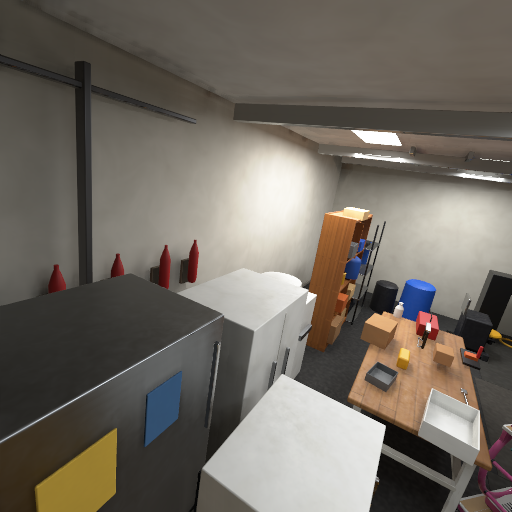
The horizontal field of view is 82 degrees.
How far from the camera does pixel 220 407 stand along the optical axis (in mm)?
2062

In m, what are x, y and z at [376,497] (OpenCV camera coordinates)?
(1.043, 2.090, 2.545)

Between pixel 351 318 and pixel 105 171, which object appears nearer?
pixel 105 171

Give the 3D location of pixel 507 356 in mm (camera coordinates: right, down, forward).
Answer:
(4535, 1812, 5301)

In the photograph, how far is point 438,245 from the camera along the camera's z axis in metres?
6.575

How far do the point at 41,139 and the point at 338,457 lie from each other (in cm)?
240.3

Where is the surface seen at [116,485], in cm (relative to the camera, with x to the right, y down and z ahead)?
(-51.1, 84.1, 107.8)

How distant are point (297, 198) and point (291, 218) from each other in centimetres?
38.6

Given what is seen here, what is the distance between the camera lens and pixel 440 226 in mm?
6495

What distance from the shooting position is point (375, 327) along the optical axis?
129.72 inches

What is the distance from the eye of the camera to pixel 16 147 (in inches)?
66.50

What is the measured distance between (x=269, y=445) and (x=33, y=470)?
3.163ft

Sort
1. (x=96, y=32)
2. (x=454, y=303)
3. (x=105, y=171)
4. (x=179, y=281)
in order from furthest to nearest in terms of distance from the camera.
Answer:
(x=454, y=303) → (x=179, y=281) → (x=105, y=171) → (x=96, y=32)

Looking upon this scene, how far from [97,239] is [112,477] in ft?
5.559

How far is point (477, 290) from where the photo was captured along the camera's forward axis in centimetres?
635.2

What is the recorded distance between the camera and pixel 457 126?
2065mm

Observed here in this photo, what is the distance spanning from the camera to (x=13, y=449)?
715 mm

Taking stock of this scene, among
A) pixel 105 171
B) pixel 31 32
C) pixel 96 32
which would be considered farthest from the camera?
pixel 105 171

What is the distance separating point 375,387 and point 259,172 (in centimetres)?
291.2

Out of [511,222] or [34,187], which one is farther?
[511,222]

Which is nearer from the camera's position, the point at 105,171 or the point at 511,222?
the point at 105,171

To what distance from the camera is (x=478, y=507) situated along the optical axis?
2.394 metres

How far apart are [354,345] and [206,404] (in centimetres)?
399.9
